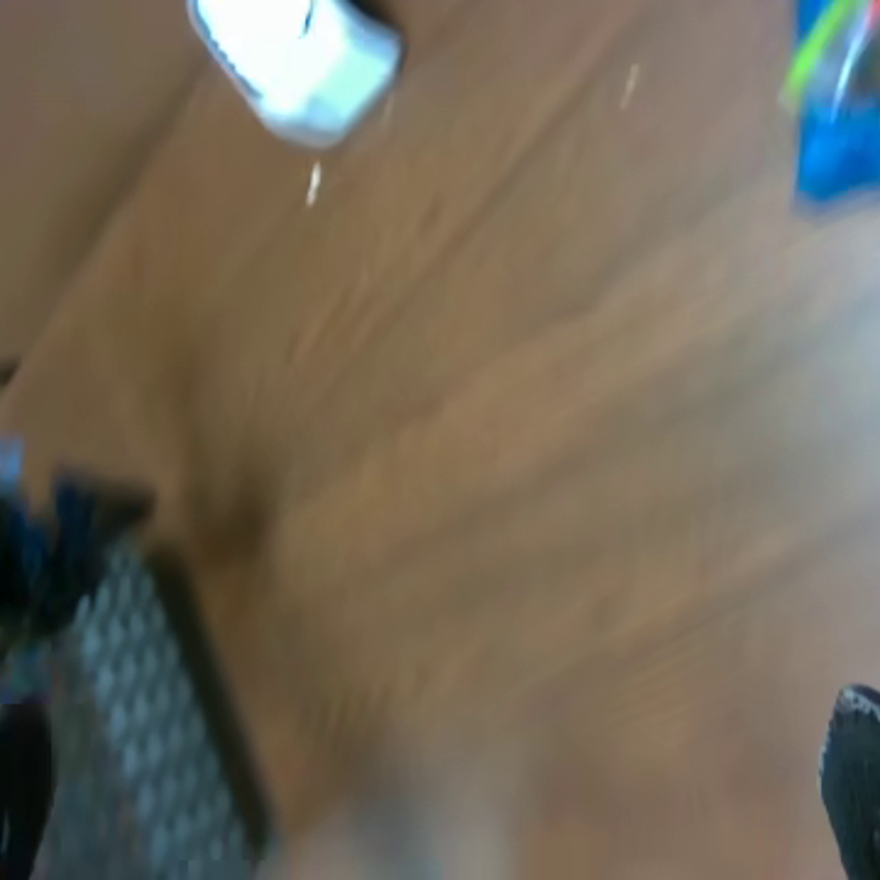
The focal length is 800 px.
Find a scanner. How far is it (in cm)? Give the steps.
Pixel: (301, 57)
Edges: (228, 74), (397, 74)
Size in pixels = 397 - 228 = 169 px
Physical size ≈ 11.6 cm
Depth = focal length · physical size / size in pixels = 800 · 11.6 / 169 = 54.9 cm
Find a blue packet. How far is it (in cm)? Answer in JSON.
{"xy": [854, 143], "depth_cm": 34.4}
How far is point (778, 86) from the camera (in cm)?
38.2
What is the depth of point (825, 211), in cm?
37.6
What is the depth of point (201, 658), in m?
0.79
